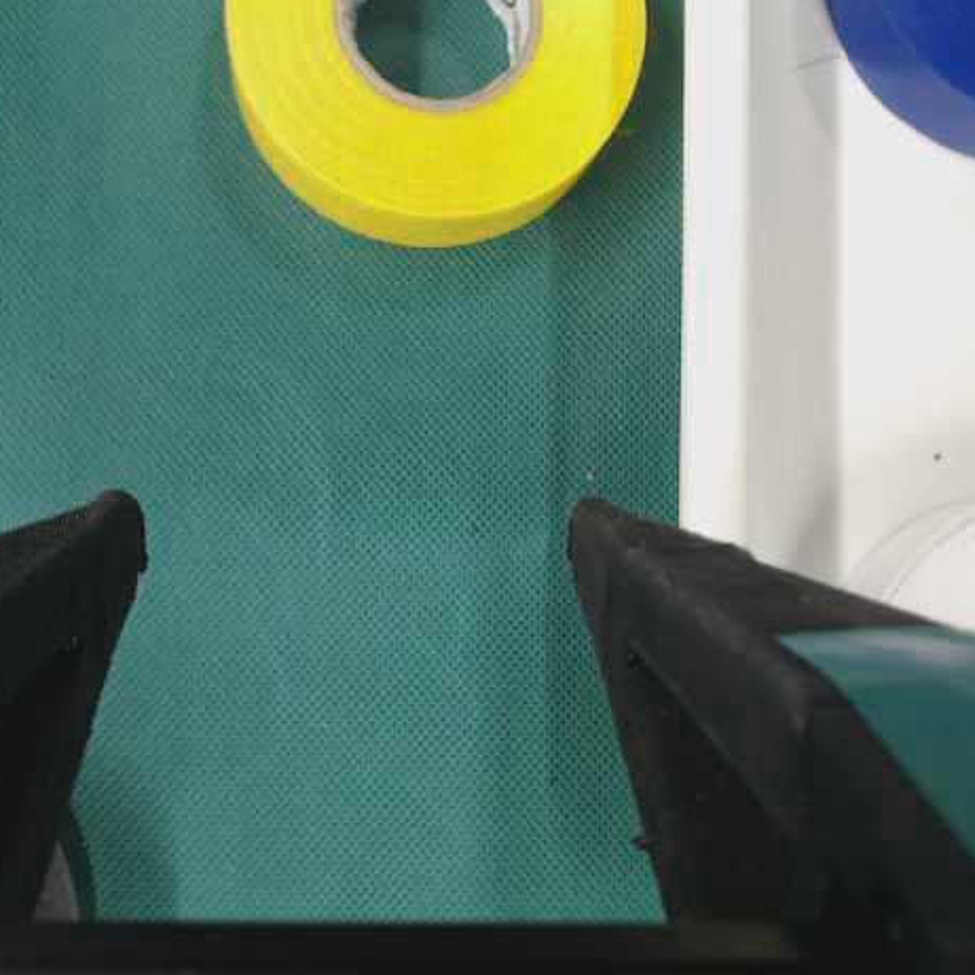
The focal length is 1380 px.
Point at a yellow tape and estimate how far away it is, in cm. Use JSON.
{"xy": [405, 170], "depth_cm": 23.7}
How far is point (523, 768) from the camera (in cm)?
24.8
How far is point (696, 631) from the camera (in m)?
0.115
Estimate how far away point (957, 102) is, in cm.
25.0
